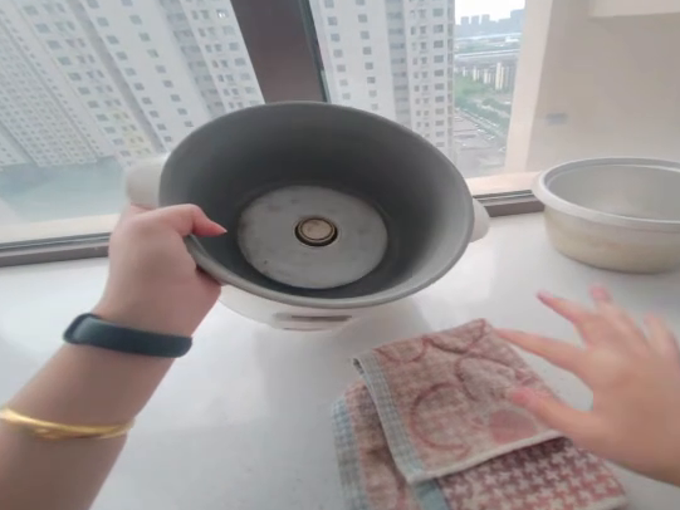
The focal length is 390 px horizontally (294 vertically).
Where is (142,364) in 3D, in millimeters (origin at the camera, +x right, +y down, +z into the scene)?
(-111, 83, 243)

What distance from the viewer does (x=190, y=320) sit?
0.252m

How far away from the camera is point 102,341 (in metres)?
0.227

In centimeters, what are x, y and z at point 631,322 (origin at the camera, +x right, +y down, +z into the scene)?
(21.6, 6.7, 26.5)

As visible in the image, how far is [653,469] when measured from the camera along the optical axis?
0.191m

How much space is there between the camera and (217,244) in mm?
364

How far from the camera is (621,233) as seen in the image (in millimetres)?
374

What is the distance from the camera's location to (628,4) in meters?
0.868

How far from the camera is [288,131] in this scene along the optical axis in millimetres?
322

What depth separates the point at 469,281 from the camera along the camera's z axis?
2.291 ft

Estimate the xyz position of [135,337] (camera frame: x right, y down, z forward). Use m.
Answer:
(-0.111, 0.060, 0.233)

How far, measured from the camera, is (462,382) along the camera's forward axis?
1.061 feet
